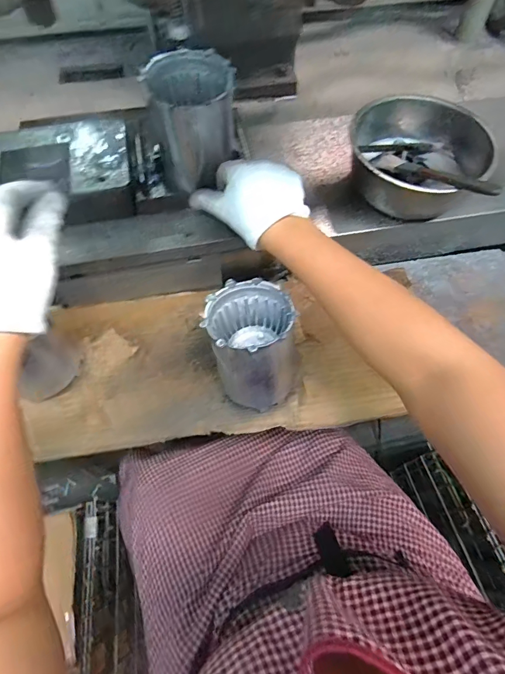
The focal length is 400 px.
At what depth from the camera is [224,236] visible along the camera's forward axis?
1.606ft

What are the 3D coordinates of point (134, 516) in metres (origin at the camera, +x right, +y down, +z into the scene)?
(-0.180, 0.275, 0.616)

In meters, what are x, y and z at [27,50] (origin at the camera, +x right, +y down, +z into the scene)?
(-0.535, -0.682, 0.958)

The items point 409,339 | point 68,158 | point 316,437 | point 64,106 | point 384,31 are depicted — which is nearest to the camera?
point 409,339

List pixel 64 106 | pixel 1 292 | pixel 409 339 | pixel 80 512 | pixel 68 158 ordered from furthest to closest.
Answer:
1. pixel 64 106
2. pixel 80 512
3. pixel 68 158
4. pixel 409 339
5. pixel 1 292

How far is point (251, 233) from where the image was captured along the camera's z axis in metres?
0.428

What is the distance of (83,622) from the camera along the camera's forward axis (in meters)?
0.641

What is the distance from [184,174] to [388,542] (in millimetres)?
516

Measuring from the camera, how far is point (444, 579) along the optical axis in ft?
1.567

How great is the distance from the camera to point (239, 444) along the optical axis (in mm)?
669

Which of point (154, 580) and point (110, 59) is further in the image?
point (110, 59)

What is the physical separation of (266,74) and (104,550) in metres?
1.015

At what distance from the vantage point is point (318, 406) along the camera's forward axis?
0.481 meters

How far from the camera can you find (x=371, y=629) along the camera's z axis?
264 millimetres

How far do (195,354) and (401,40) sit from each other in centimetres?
98.8

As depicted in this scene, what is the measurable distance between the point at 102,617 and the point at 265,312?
2.131 feet

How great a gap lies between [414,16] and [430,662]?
4.152ft

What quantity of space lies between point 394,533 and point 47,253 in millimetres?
510

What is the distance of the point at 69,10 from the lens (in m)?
0.919

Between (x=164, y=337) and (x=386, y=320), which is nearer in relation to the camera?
(x=386, y=320)

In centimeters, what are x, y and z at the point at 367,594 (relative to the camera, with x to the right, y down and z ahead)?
(8.4, 18.7, 29.3)

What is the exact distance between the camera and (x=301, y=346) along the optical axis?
52.4 centimetres

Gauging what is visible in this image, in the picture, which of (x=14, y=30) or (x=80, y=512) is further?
(x=14, y=30)
